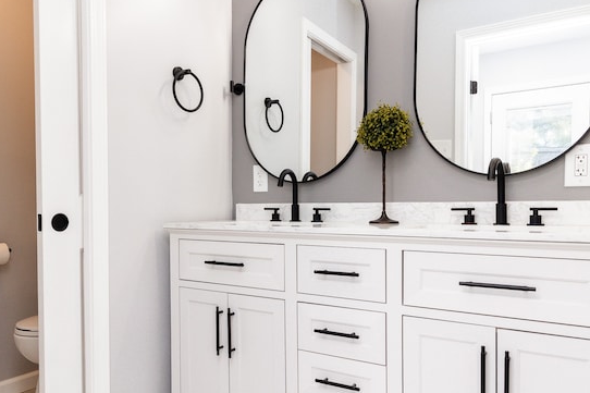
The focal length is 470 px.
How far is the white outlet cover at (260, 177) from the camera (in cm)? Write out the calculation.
Edge pixels: (259, 165), (259, 192)
Real size ≈ 12.4 cm
Apparent size = 192 − 165 = 27 px
Depth = focal length × real size ÷ apparent size = 470 × 12.4 ÷ 27 = 215.9 cm
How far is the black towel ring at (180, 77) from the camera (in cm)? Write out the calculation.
Edge pixels: (187, 68), (187, 112)
Real size ≈ 18.3 cm
Apparent size = 112 − 68 = 44 px
Depth = focal length × real size ÷ apparent size = 470 × 18.3 ÷ 44 = 195.5 cm
